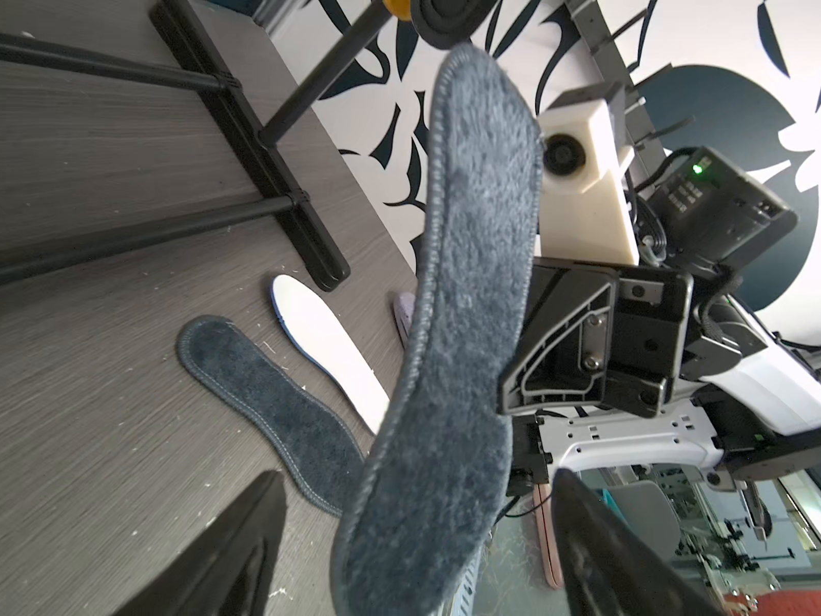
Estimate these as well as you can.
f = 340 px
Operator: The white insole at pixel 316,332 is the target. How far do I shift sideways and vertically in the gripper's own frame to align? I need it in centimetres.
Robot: left: 11.3 centimetres, down: 13.7 centimetres
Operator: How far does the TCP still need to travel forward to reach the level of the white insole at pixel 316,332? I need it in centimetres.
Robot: 29.2 centimetres
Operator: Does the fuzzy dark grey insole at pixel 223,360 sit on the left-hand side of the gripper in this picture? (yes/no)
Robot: yes
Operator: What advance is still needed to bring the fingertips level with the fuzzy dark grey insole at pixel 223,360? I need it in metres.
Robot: 0.195 metres
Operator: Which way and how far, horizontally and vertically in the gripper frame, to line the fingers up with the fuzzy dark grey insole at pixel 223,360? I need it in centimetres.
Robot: left: 17.1 centimetres, down: 10.4 centimetres
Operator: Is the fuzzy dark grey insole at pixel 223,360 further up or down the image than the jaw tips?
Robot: up
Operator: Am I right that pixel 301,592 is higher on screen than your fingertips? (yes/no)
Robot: no
